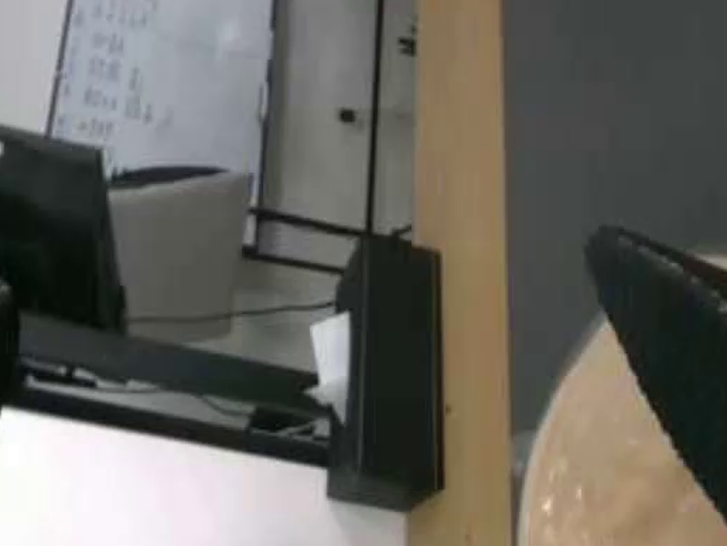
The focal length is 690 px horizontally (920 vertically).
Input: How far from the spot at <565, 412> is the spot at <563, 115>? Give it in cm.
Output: 23.4cm
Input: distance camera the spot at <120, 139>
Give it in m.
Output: 2.669m
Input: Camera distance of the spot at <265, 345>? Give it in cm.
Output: 294.0cm
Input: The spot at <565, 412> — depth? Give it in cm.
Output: 39.0cm
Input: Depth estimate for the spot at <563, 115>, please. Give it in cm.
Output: 56.4cm
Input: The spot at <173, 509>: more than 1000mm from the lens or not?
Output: no
